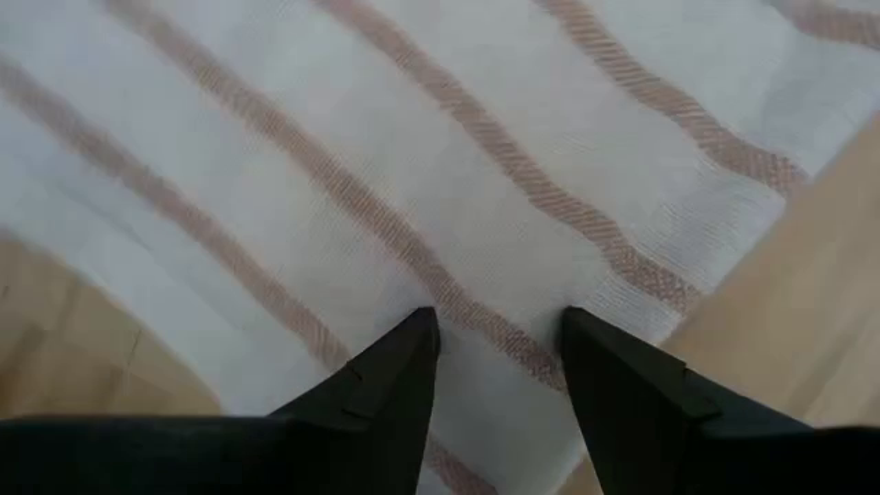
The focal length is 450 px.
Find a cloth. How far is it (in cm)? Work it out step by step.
Position in the image: (304, 167)
Edge pixels: (43, 246), (751, 246)
Size in pixels = 751 − 43 = 708 px
Physical size ≈ 18.1 cm
Distance from the camera = focal length × physical size ÷ size in pixels = 450 × 18.1 ÷ 708 = 11.5 cm
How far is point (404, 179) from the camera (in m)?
0.111
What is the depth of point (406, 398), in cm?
7.2
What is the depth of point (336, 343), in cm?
11.5
